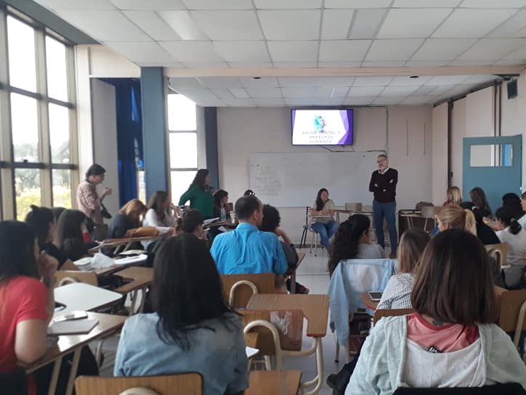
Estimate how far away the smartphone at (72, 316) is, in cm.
222.1
